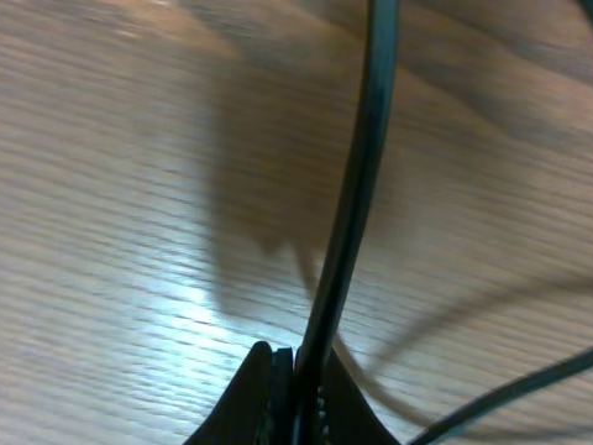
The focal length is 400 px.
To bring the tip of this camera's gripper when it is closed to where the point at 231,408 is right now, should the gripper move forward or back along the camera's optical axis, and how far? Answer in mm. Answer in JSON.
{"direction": "back", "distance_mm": 32}

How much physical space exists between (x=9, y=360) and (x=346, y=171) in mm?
125

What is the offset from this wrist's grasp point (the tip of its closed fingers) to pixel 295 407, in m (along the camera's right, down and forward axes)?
(0.002, 0.004, -0.014)

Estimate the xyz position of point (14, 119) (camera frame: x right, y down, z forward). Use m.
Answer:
(-0.081, -0.030, 0.114)

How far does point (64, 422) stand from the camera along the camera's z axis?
0.441ft

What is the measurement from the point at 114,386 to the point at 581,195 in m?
0.158

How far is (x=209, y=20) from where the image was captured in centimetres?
10.8

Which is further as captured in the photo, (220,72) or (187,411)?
(187,411)

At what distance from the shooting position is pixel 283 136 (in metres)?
0.115

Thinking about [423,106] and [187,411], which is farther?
[187,411]

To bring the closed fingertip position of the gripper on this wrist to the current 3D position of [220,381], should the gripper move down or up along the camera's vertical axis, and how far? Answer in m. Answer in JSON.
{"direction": "down", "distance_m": 0.018}

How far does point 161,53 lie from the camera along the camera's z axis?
11.0cm

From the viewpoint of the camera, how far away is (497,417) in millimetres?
134

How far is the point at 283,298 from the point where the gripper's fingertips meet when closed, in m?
0.032

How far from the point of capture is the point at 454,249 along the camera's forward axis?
0.399 feet

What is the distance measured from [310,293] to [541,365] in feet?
0.261

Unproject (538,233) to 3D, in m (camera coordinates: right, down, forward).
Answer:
(0.073, 0.003, 0.121)

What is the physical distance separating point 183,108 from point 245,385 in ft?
0.255

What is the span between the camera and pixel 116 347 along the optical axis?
0.422ft

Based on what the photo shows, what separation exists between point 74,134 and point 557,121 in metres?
0.138

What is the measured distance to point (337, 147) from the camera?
11.5 centimetres

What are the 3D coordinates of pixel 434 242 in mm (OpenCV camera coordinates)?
(41, 6, 121)

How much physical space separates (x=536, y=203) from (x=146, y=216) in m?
0.116

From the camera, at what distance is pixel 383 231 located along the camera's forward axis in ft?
0.396
